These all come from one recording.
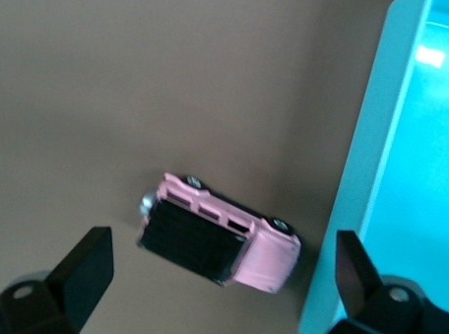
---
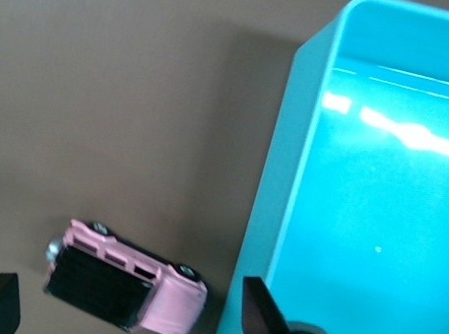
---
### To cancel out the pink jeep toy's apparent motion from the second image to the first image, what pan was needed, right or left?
right

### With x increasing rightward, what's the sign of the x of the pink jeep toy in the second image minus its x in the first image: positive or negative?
negative

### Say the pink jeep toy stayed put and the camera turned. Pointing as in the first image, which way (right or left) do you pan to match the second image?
right

